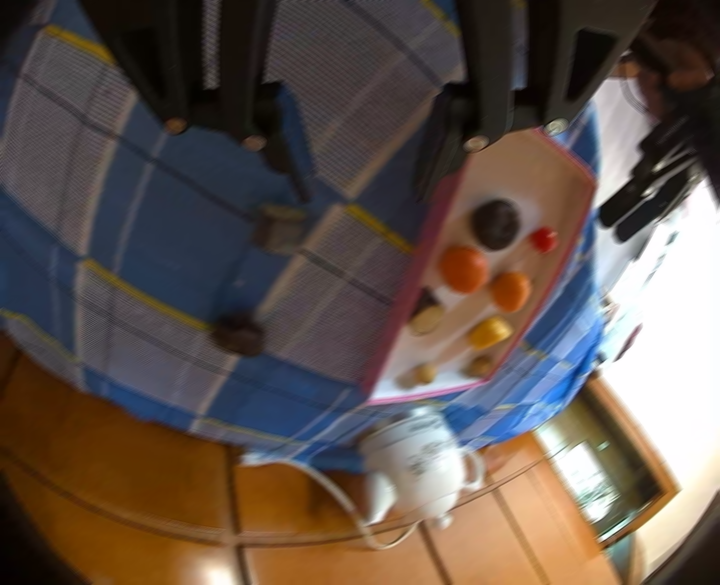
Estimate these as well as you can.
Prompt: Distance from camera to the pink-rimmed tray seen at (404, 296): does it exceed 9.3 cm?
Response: yes

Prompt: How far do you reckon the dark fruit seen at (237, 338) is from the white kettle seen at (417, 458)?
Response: 29 cm

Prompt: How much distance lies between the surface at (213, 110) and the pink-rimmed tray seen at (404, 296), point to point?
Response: 19 cm

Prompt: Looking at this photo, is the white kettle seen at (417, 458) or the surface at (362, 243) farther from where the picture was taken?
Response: the white kettle seen at (417, 458)

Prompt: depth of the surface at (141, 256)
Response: 16 cm

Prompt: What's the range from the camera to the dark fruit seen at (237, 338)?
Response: 20 cm

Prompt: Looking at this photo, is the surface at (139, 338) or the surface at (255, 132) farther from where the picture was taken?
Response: the surface at (139, 338)

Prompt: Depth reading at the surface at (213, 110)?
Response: 6 cm

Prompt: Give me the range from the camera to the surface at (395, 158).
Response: 18 cm

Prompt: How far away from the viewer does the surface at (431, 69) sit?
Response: 15 cm

